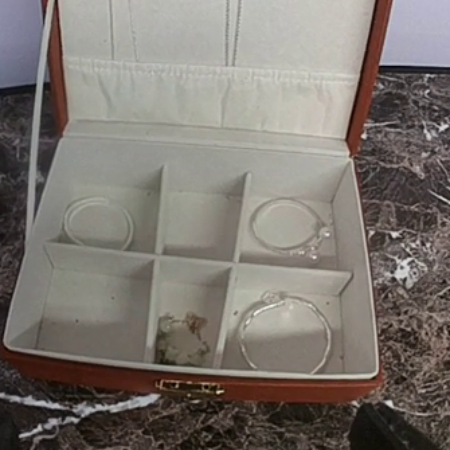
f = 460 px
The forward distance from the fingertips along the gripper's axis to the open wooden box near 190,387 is 11.5 centimetres.
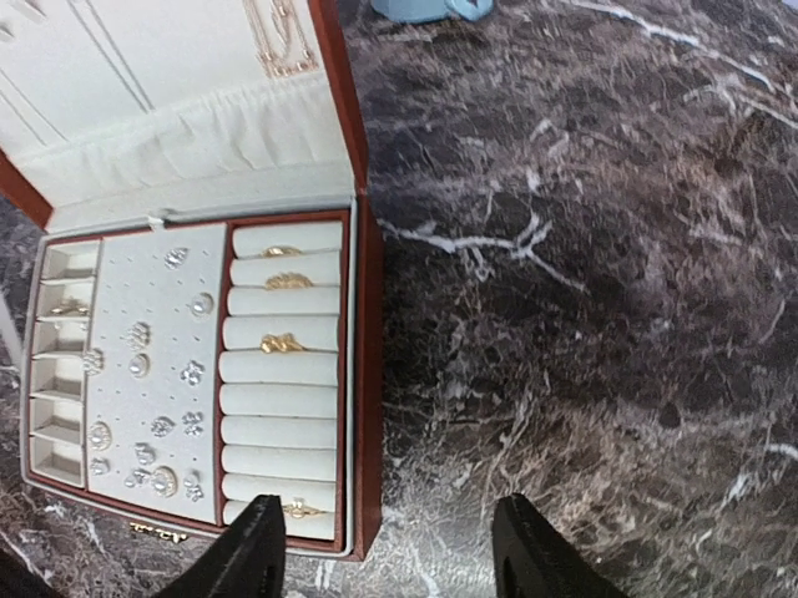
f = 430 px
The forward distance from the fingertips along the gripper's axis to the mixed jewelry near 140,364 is 9.6 centimetres.
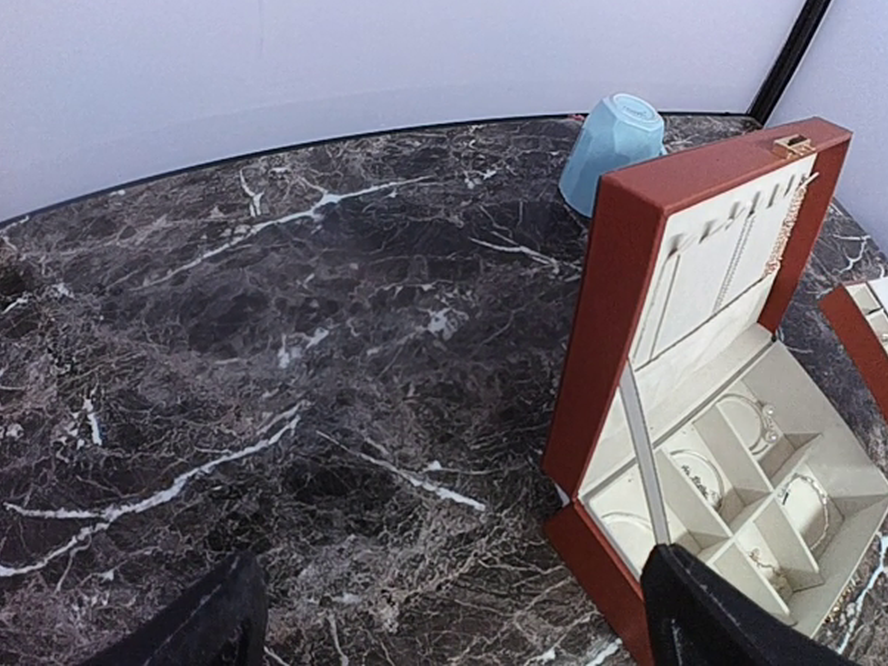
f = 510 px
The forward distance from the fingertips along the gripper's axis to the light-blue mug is 38.0 centimetres.
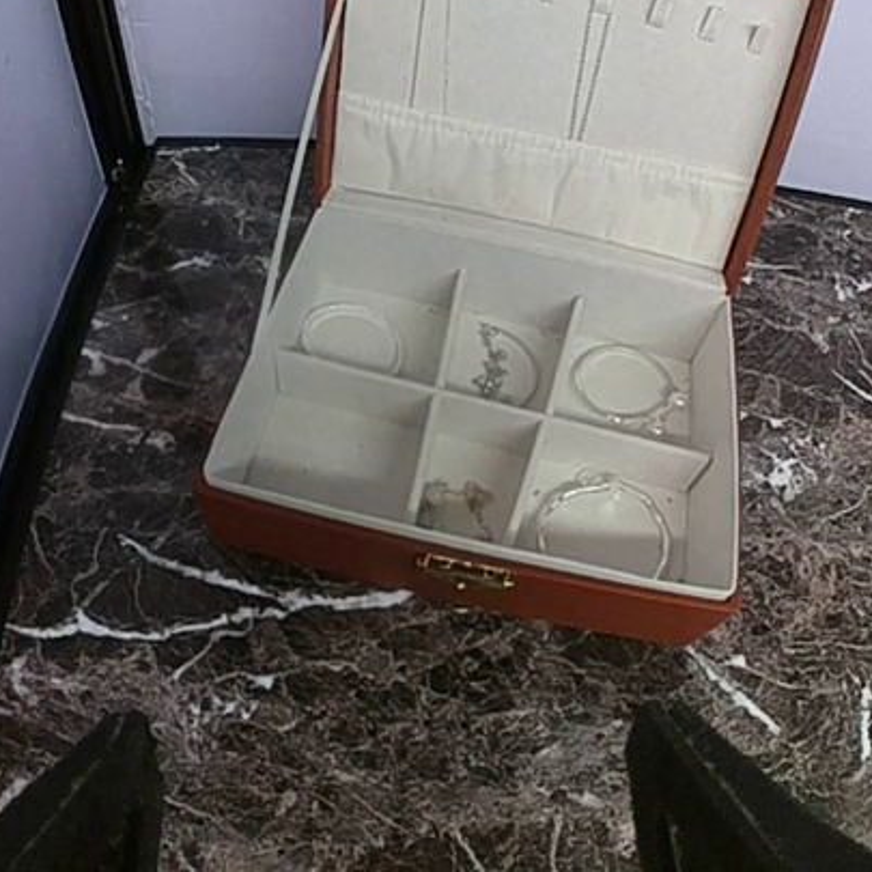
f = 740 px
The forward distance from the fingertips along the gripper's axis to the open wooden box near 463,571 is 16.5 centimetres.
